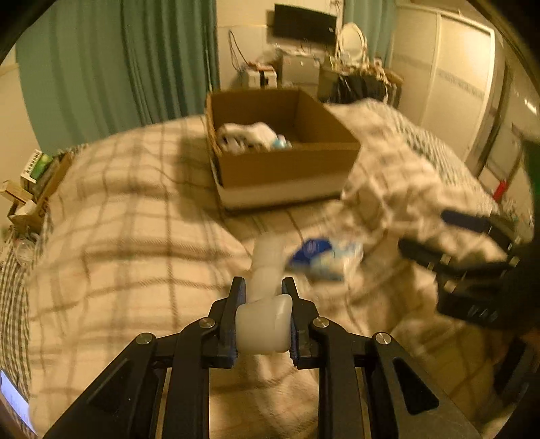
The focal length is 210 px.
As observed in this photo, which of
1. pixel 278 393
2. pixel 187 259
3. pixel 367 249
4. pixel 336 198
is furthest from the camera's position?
pixel 336 198

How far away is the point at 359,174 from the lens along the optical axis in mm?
320

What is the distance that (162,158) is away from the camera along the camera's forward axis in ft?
1.002

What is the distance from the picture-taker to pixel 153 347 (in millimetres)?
62

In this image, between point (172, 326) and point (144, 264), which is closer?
point (172, 326)

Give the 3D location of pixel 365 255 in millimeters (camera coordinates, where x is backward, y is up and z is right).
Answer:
(-222, -29, 120)

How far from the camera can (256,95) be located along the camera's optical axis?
13.37 inches

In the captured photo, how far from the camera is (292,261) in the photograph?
0.237 metres

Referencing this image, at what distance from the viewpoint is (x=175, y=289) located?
0.160m

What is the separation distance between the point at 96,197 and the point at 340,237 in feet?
1.112

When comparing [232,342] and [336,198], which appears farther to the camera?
[336,198]

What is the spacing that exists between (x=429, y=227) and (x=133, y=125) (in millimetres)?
2255

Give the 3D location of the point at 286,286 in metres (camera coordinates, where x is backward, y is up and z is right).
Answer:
(-0.108, -0.030, 0.013)

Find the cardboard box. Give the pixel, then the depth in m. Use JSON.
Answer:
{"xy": [287, 168], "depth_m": 0.234}

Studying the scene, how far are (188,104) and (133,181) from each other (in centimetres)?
215.9

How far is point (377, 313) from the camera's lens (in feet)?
0.527

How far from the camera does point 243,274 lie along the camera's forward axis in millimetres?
211

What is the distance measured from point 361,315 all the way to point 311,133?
32.0cm

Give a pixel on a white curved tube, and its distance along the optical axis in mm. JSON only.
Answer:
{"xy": [265, 315], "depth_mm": 84}
